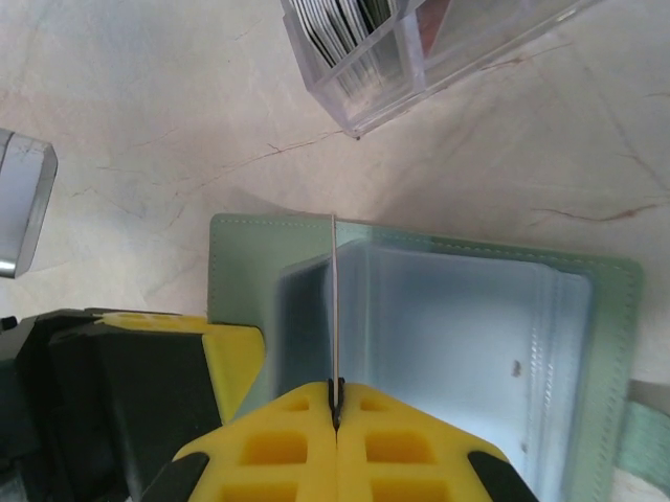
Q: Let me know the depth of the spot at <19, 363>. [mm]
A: 107 mm from the camera.
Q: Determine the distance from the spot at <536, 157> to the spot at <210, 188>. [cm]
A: Best guess: 14.7 cm.
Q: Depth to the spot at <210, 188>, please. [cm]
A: The camera is 20.5 cm from the spot at <210, 188>.
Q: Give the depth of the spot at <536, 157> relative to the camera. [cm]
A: Maybe 12.2 cm.
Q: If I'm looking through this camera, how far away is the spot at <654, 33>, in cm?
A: 10.3 cm from the camera.
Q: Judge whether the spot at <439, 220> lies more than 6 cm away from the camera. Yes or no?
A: yes
